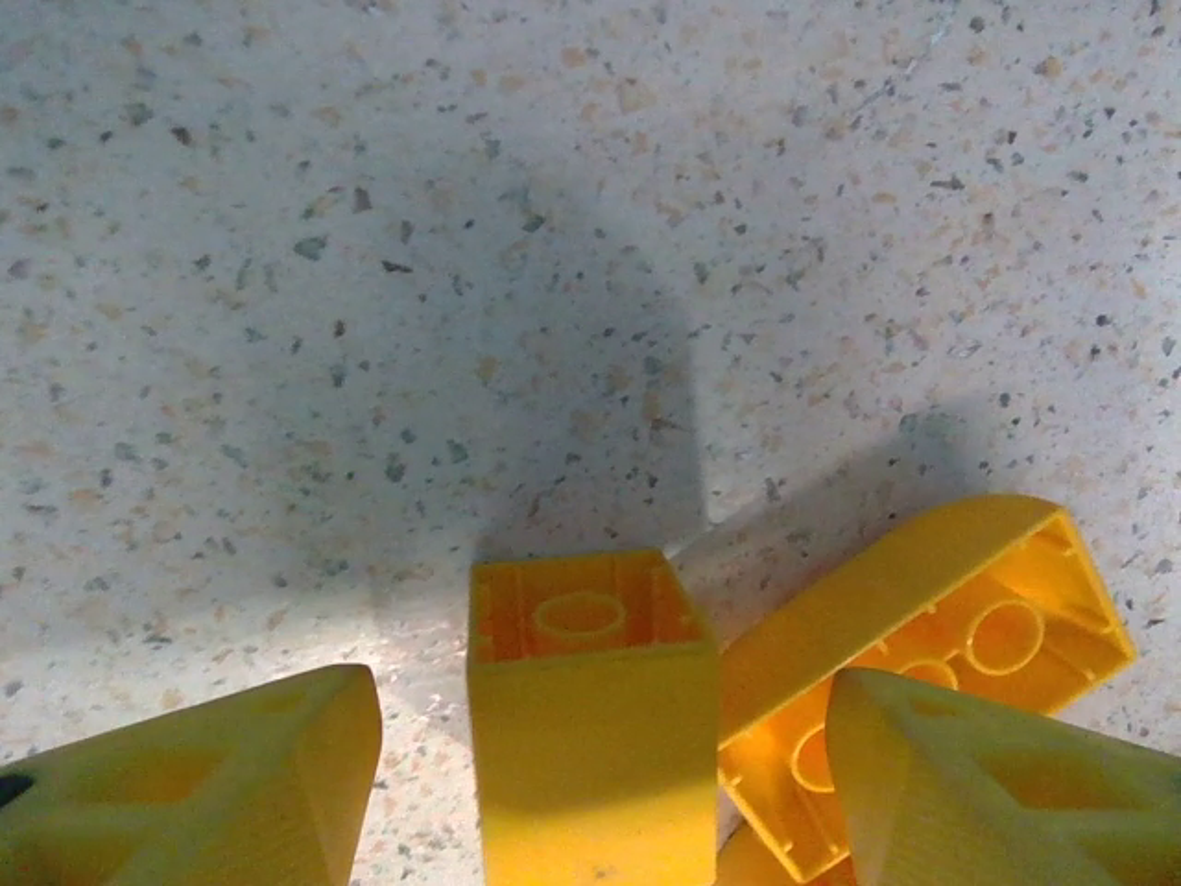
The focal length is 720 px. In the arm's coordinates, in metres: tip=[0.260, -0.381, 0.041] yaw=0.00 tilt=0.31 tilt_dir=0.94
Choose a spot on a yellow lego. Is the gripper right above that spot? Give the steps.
Yellow lego: pixel (593, 656)
Spot straight below the gripper: (600, 705)
Gap right in the picture ≈ -0.001 m
Gap up in the picture ≈ 0.009 m
Picture right, in the arm's axes = (cos(yaw), sin(yaw)) = (cos(0.00), sin(0.00)) = (1.000, 0.000)
Picture up, in the arm's axes = (-sin(yaw), cos(yaw)) = (0.000, 1.000)
Move = gap right × picture right + gap up × picture up = -0.001 × (1.000, 0.000) + 0.009 × (0.000, 1.000) = (-0.001, 0.009) m
Goal = tip + move = (0.260, -0.381) + (-0.001, 0.009) = (0.259, -0.372) m
Length of the move = √((-0.001)² + 0.009²) = 0.009 m
Lined up (within 0.02 m)? 0.009 < 0.02, so yes
